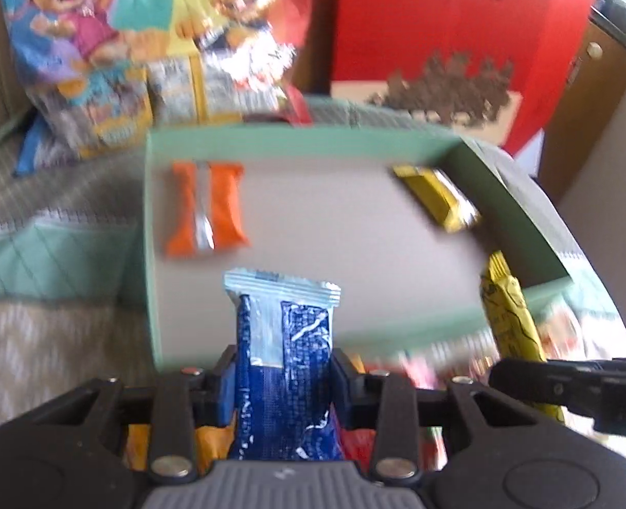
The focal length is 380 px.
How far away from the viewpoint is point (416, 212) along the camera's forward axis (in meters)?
0.417

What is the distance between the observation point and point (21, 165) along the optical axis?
1.143ft

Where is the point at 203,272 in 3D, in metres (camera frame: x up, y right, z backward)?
(-0.014, -0.089, -0.304)

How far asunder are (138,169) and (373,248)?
25.4 centimetres

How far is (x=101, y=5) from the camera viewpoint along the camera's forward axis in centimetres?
28.3

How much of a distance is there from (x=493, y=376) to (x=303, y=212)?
25.3cm

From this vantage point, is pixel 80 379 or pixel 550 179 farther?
pixel 550 179

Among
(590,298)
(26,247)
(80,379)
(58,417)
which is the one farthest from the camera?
(590,298)

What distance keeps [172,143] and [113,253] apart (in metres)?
0.126

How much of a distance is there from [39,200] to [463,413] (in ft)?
1.331

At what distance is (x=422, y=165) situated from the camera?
0.477 m

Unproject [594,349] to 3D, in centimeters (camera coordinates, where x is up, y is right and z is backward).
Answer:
(-10.5, 32.9, -34.6)

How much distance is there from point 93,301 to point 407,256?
0.285 m

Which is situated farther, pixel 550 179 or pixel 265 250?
pixel 550 179

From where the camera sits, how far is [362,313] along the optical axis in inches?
12.25

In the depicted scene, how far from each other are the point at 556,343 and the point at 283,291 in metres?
0.327

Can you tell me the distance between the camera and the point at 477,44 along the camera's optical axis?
479mm

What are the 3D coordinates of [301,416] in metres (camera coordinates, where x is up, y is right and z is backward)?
(-0.057, -0.003, -0.126)

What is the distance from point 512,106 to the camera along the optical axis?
58.4 cm

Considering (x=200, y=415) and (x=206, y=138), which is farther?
(x=206, y=138)

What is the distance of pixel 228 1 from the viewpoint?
351 millimetres

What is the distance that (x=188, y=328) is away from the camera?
268mm

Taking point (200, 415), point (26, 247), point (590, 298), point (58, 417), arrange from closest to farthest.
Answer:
point (58, 417)
point (200, 415)
point (26, 247)
point (590, 298)
